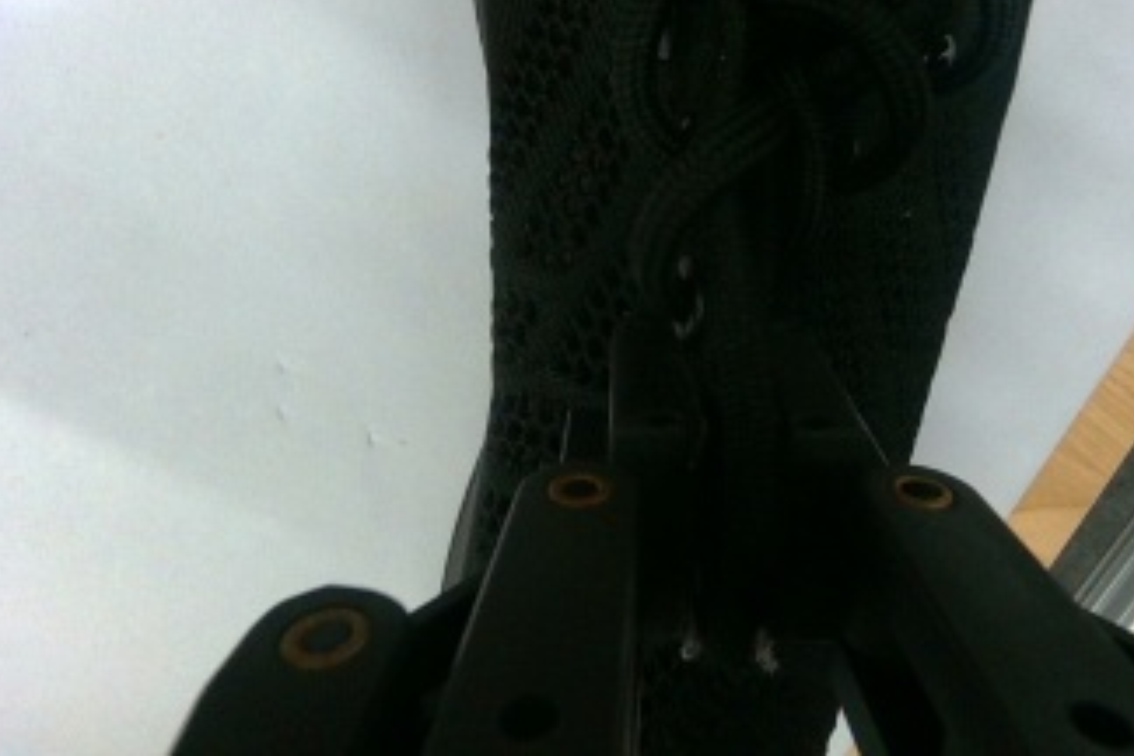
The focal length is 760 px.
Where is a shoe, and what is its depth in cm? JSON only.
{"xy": [750, 68], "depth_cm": 9.0}
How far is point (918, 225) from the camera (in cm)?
10.6
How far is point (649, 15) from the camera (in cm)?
9.0
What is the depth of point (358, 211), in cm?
15.9
